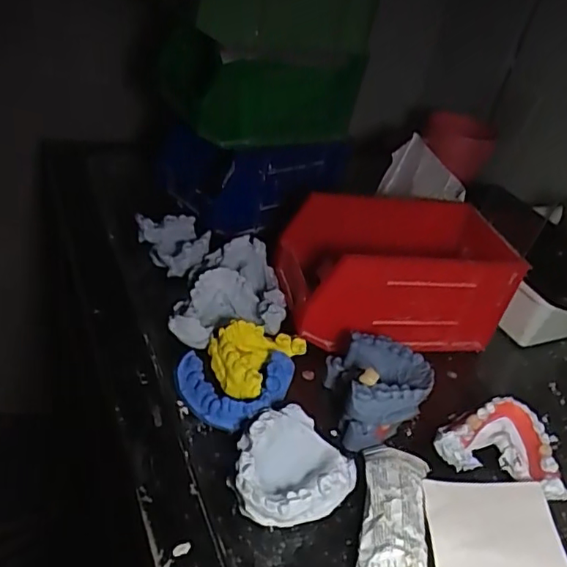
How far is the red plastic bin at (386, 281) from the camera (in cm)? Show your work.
Opposite edges: (274, 253), (528, 269)
True size ≈ 20.6 cm
Apparent size = sqrt((528 - 274)^2 + (269 - 253)^2) = 255 px
Focal length ≈ 570 px
Distance from the camera = focal length * true size / apparent size = 570 * 20.6 / 255 = 46.0 cm
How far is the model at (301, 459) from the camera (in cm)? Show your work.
Opposite edges: (291, 403), (290, 527)
True size ≈ 7.0 cm
Apparent size = sqrt((291 - 290)^2 + (527 - 403)^2) = 124 px
Distance from the camera = focal length * true size / apparent size = 570 * 7.0 / 124 = 32.2 cm
